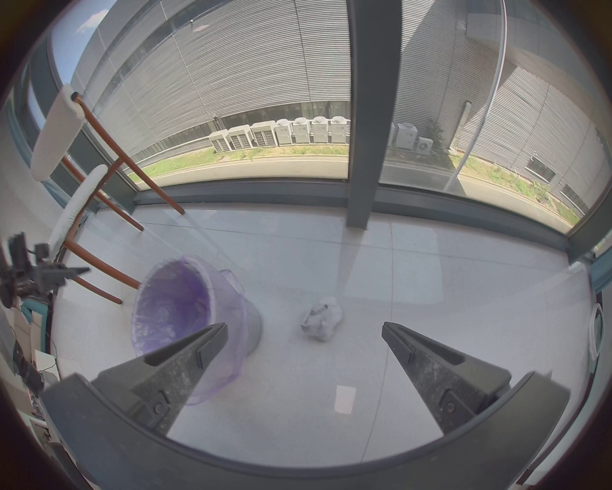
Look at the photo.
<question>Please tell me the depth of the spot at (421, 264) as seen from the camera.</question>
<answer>Around 42.4 centimeters.</answer>
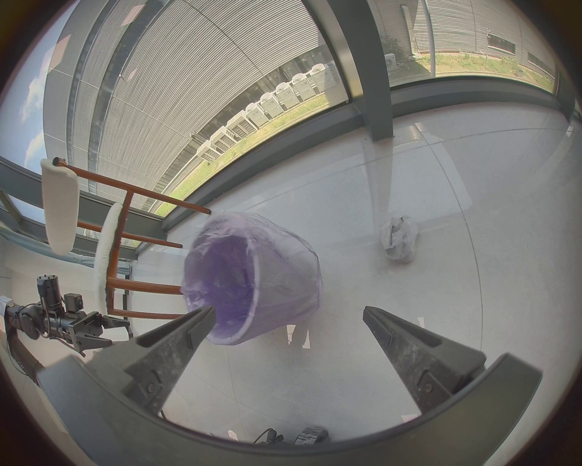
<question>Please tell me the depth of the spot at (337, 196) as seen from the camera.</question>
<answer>Around 41.7 centimeters.</answer>
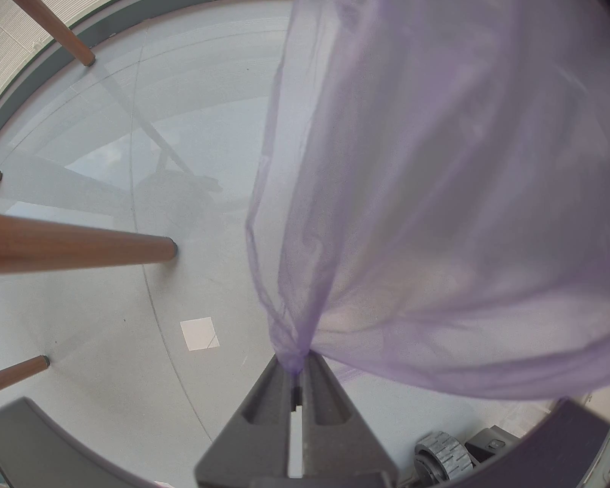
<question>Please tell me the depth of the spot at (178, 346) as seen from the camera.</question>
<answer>Around 21.8 centimeters.</answer>
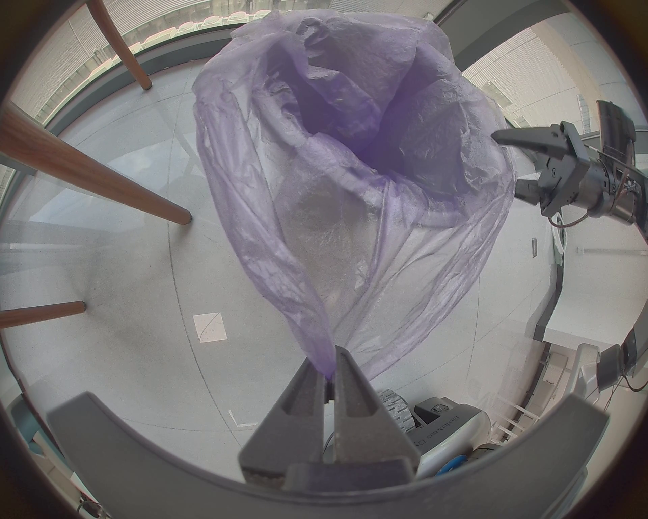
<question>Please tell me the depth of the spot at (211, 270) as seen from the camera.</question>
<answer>Around 27.5 centimeters.</answer>
